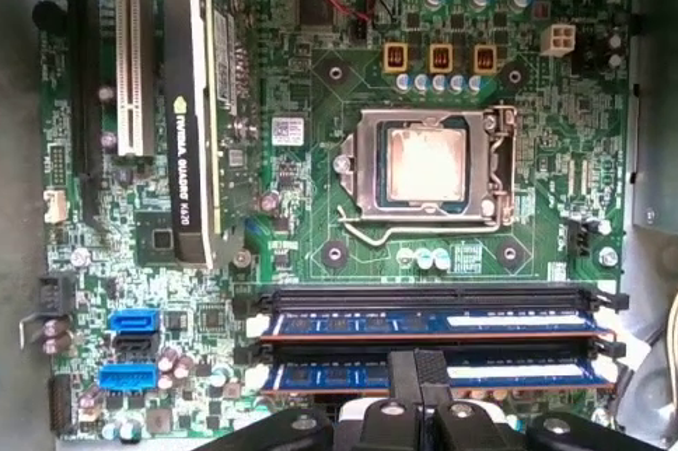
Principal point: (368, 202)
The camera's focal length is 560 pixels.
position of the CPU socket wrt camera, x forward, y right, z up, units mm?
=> (229, 26, 14)
